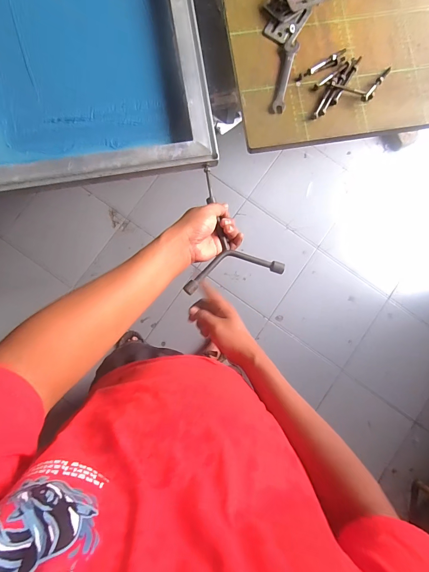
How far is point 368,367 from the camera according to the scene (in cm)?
143.2

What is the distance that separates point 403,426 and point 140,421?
1.523 meters

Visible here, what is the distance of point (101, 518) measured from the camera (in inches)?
7.17

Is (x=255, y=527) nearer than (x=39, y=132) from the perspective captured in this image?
Yes

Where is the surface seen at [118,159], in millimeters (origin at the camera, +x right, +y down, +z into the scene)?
(-144, -190, 464)

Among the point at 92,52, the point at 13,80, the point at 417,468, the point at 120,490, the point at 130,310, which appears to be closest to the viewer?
the point at 120,490

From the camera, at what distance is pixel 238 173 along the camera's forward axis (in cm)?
139.3

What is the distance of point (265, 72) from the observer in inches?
19.78

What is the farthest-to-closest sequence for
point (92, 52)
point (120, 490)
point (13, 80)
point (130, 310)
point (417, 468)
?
point (417, 468) > point (92, 52) > point (13, 80) > point (130, 310) > point (120, 490)

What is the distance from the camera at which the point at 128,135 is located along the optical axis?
19.34 inches

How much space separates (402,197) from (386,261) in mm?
326

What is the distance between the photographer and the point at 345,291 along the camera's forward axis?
56.67 inches

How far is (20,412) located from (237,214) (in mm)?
1308

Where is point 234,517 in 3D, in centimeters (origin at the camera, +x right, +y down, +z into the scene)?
(1.4, 16.6, 22.1)

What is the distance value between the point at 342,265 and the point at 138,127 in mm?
1203

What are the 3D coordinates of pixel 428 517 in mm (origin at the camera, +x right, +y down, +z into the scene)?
(963, 1046, 1391)

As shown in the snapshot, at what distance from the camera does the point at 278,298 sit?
1416 millimetres

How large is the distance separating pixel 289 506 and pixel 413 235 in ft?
5.017

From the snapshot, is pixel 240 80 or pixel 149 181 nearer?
pixel 240 80

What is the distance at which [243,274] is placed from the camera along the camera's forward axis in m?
1.416

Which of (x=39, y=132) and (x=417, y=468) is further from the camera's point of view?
(x=417, y=468)

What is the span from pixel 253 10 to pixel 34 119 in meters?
0.395

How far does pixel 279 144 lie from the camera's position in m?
0.506
